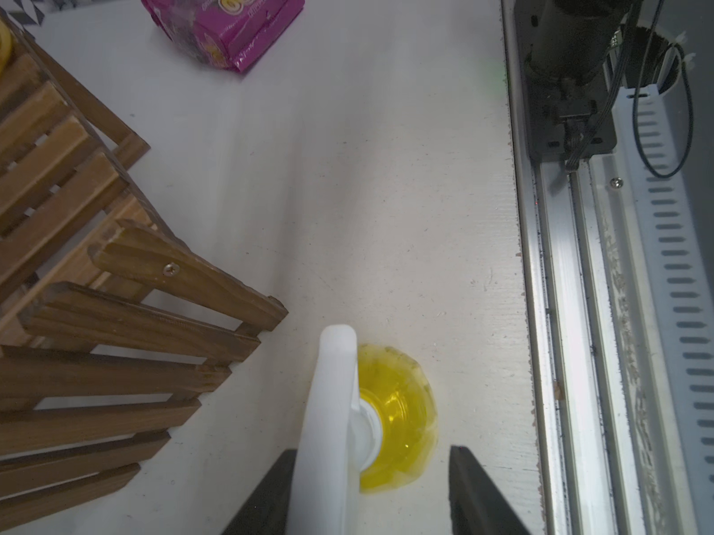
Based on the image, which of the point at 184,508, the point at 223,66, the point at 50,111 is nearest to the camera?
the point at 50,111

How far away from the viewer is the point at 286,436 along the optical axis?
24.7 cm

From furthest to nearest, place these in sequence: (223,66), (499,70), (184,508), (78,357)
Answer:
(223,66), (499,70), (184,508), (78,357)

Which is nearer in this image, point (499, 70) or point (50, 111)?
point (50, 111)

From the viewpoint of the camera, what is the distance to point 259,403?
25.8cm

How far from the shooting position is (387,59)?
35.1cm

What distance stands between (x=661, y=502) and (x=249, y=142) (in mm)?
461

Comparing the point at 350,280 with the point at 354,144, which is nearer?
the point at 350,280

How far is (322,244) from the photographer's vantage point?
295mm

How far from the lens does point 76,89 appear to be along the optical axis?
0.32m

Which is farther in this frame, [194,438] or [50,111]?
[194,438]

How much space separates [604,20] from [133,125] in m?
0.50

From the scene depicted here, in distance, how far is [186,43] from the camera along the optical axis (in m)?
0.37

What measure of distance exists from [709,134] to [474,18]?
0.798 feet

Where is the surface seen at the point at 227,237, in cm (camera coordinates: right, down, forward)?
(-13.6, -2.8, 31.4)

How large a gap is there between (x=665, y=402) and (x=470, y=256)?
16.8cm

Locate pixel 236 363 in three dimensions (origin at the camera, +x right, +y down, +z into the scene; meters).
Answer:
(-0.111, 0.085, 0.271)

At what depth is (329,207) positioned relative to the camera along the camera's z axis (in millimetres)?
306

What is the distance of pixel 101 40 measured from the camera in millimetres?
462

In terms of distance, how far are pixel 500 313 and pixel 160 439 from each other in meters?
0.31

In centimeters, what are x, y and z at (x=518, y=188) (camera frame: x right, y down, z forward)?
(14.9, -6.8, 28.3)

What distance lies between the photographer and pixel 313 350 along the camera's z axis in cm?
26.5

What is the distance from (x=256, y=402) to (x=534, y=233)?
28.1cm
